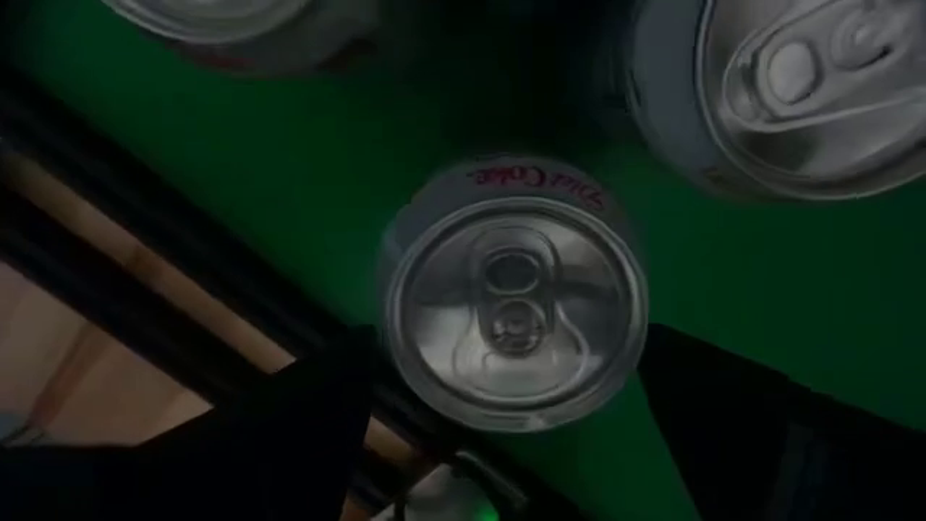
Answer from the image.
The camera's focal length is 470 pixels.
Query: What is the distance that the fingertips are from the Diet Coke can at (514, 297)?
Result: 0.7 inches
